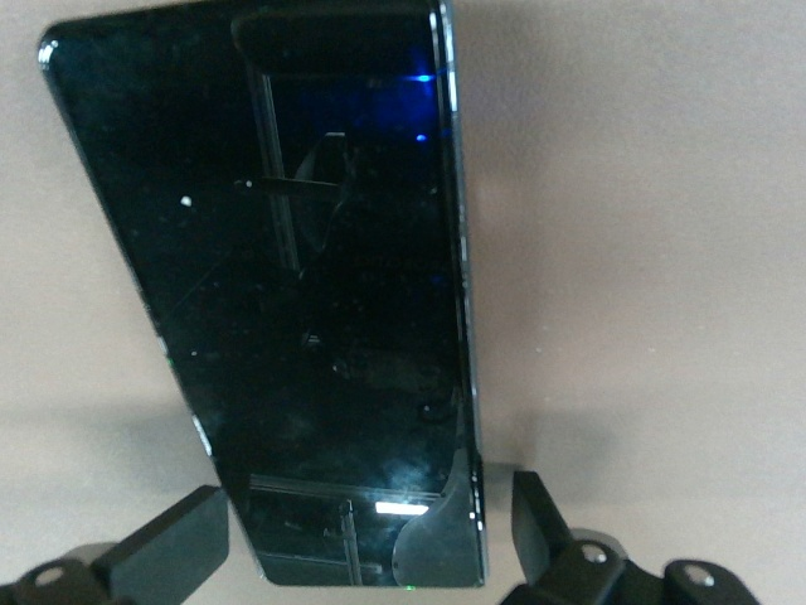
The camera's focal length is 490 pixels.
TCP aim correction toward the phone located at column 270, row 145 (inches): left by 1, then up by 4
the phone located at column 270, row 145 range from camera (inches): 3
